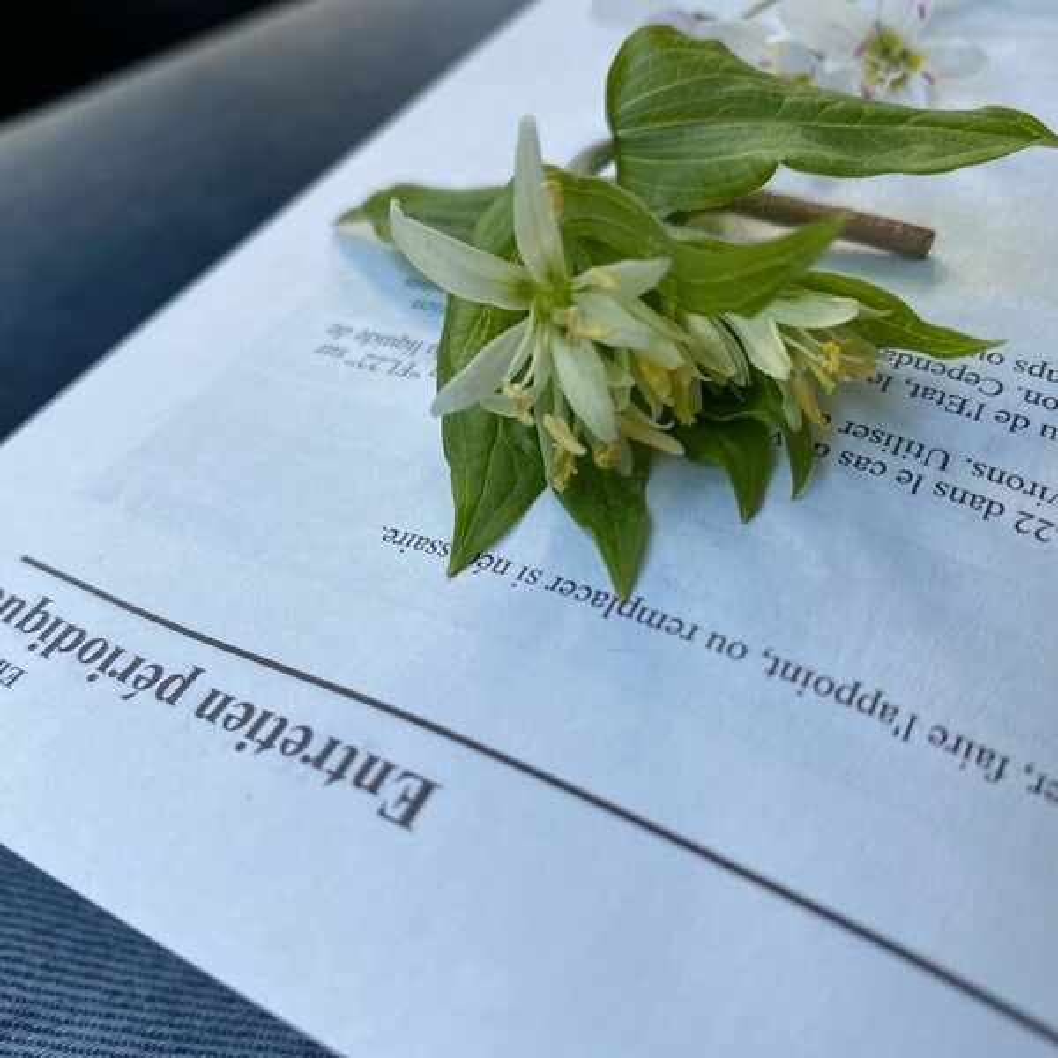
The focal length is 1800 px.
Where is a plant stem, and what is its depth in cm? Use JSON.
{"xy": [797, 210], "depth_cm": 25.8}
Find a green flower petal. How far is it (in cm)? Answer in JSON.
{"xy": [535, 212], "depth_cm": 20.3}
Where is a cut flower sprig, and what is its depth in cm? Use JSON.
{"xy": [662, 291], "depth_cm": 20.8}
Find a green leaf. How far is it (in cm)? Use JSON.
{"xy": [773, 126], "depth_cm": 22.2}
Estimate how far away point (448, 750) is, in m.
0.21
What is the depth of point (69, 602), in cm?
23.8
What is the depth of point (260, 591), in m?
0.23
